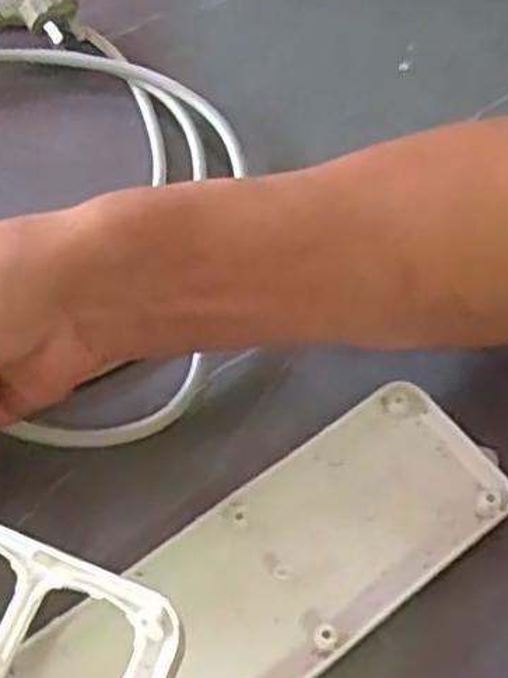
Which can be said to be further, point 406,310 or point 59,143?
point 59,143

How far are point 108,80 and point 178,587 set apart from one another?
0.908ft

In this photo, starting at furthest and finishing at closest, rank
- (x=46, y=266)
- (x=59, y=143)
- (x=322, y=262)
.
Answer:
1. (x=59, y=143)
2. (x=322, y=262)
3. (x=46, y=266)

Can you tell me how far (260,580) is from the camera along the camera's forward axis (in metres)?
0.329

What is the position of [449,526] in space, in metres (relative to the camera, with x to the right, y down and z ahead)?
(0.075, 0.070, 0.344)

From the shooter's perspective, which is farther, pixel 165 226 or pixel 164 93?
pixel 164 93

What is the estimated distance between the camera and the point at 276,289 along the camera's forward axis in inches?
11.85

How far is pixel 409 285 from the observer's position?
1.008 feet

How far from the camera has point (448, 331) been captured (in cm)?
32.4

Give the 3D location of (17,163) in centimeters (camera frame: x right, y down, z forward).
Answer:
(-12.3, -9.1, 42.5)

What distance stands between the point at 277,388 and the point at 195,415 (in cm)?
3.7

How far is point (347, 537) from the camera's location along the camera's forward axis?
0.339m

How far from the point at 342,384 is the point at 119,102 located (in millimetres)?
207

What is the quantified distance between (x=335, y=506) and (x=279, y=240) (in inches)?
4.35

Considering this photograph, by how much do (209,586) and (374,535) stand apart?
65 mm

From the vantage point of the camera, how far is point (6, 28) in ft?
1.511

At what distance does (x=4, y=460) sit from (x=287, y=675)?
0.131 m

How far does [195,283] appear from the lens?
0.962 ft

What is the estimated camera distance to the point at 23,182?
418 millimetres

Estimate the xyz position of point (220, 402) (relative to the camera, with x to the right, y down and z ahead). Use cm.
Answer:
(-1.4, 2.5, 36.1)

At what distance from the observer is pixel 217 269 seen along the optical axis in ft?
0.965

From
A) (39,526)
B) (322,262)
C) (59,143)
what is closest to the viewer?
(322,262)

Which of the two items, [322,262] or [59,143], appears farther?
[59,143]
